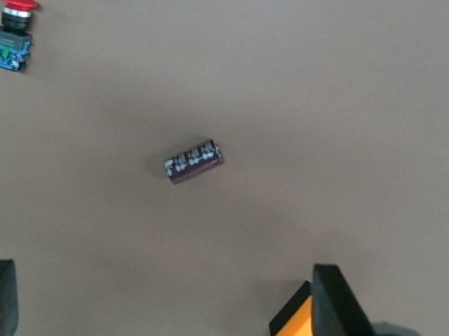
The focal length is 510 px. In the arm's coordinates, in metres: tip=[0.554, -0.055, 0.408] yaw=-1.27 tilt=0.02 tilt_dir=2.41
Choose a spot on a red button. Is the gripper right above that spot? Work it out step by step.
Red button: pixel (13, 30)
Spot straight below the gripper: (196, 99)
Offset right in the image ≈ -0.195 m
Offset up in the image ≈ 0.080 m
Image right, in the arm's axes = (cos(yaw), sin(yaw)) = (cos(-1.27), sin(-1.27)) = (0.296, -0.955)
Image up, in the arm's axes = (-sin(yaw), cos(yaw)) = (0.955, 0.296)
Move = offset right × image right + offset up × image up = -0.195 × (0.296, -0.955) + 0.080 × (0.955, 0.296) = (0.019, 0.210) m
New position = tip + move = (0.554, -0.055) + (0.019, 0.210) = (0.573, 0.155) m
Distance to move = √(0.019² + 0.210²) = 0.211 m
Lined up (within 0.02 m)? 0.211 ≥ 0.02, so no
